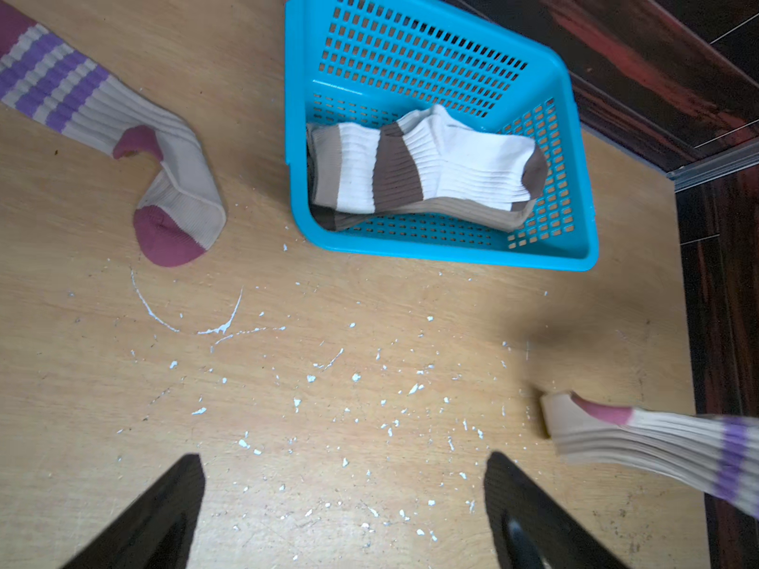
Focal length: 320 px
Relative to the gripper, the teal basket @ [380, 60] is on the right.
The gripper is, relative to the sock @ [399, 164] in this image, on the left.
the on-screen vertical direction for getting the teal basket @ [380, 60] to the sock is down
